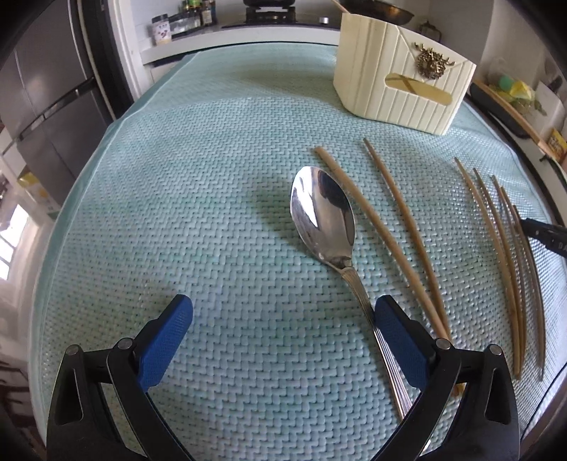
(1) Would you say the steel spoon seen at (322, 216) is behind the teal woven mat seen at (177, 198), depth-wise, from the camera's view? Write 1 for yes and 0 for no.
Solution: 0
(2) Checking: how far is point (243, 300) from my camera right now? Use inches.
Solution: The camera is 4.7 inches from point (243, 300).
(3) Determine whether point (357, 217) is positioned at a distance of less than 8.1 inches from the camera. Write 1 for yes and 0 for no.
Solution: 1
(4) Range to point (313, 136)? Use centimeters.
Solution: About 19.7 centimeters from the camera.
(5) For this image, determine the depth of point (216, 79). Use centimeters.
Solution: Point (216, 79) sits about 28.9 centimeters away.
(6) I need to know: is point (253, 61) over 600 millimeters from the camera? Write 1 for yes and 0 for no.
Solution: 0
